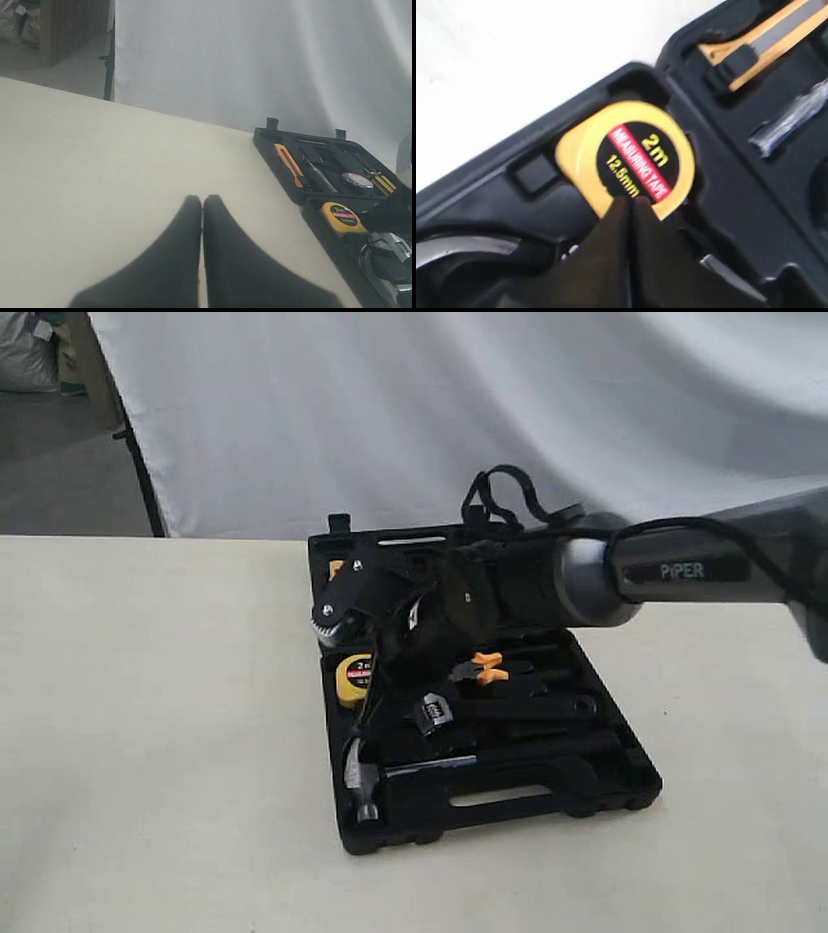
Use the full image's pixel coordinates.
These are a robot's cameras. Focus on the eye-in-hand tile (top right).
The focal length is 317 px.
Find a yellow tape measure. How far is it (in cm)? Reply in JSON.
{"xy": [625, 157], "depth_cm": 14.0}
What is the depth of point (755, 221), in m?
0.157
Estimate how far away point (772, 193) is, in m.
0.165
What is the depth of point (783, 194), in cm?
16.7
